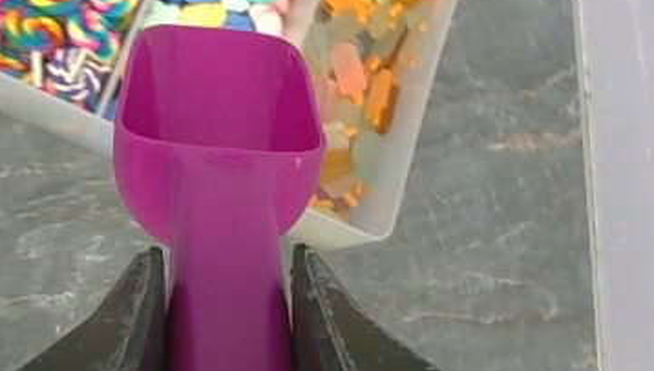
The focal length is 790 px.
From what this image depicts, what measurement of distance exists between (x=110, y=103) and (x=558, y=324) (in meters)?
0.29

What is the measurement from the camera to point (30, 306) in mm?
353

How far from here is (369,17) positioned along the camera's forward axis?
0.43 m

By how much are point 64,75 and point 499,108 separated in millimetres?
262

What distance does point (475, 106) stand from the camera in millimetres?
481

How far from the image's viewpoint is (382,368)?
92 mm

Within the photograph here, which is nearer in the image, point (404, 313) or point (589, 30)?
point (404, 313)

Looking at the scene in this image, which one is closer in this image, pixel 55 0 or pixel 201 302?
pixel 201 302

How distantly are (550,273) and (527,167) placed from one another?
64 millimetres

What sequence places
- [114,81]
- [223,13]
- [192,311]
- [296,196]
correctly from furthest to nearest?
1. [223,13]
2. [114,81]
3. [296,196]
4. [192,311]

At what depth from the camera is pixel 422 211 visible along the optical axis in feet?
1.48

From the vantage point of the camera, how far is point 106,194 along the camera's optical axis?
0.38 metres

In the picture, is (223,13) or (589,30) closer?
(223,13)

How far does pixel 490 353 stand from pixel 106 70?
261 mm

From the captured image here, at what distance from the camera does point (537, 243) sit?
48.2 centimetres

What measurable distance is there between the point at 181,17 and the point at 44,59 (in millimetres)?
72

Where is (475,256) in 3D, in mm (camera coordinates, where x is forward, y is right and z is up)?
(462, 83, -41)

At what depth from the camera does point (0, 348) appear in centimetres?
34.5

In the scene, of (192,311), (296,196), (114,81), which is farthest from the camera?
(114,81)

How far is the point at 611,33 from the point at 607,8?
1.8 cm

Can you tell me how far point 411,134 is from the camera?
0.39m

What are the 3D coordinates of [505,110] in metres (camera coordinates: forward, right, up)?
(0.489, 0.105, 0.045)

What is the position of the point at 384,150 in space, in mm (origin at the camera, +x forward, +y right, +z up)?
(411, 28, 18)
